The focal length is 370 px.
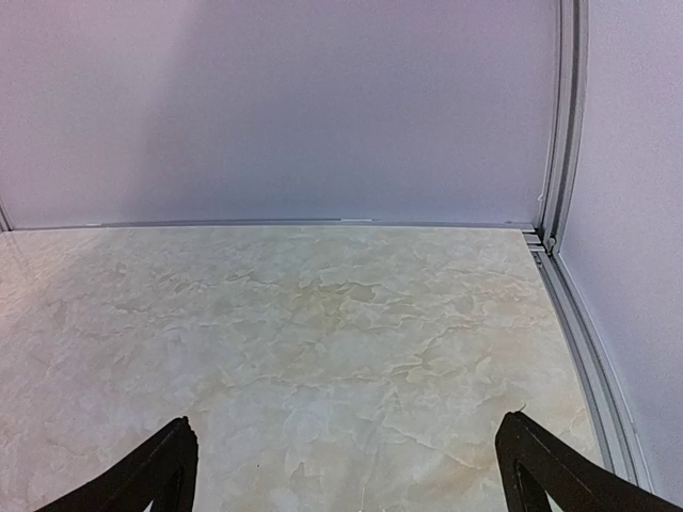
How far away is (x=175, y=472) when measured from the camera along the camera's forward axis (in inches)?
3.09

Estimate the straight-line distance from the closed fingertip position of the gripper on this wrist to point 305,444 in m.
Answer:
0.14

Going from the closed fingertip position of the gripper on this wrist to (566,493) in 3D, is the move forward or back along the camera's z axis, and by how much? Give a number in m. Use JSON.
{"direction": "back", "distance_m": 0.037}

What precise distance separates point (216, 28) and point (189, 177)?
0.743 ft

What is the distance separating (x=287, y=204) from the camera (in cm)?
51.0

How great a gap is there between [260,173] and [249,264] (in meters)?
0.15

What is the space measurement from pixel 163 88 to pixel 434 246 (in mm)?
427

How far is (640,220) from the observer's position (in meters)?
0.24

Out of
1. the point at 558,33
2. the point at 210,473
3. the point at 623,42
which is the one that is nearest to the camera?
the point at 210,473

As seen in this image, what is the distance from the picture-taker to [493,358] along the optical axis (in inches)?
10.22

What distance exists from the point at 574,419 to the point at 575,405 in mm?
12

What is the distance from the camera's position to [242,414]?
0.24m

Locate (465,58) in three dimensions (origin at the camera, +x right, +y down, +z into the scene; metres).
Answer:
(0.141, -0.227, 0.362)

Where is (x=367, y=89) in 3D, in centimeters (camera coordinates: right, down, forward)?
(2.9, -19.8, 40.4)

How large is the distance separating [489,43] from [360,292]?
318 mm

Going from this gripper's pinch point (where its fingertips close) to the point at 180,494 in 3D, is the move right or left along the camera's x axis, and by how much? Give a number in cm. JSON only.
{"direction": "left", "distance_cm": 4.6}

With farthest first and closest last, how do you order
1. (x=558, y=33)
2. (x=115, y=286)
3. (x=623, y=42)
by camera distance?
(x=115, y=286) > (x=558, y=33) > (x=623, y=42)

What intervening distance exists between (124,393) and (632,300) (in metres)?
0.45

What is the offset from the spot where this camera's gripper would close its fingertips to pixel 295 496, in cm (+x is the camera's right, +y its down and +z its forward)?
(-3.0, 9.2, 9.1)

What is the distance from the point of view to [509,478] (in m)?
0.08

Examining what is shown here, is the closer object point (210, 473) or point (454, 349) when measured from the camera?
point (210, 473)

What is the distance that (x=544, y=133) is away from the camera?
390 millimetres

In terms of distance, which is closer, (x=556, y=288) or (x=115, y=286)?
(x=556, y=288)

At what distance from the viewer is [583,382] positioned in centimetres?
22.9

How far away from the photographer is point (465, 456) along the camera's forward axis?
0.643 feet

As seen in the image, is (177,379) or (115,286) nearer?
(177,379)

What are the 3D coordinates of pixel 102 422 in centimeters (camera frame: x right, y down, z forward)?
(-19.3, 13.5, 22.7)
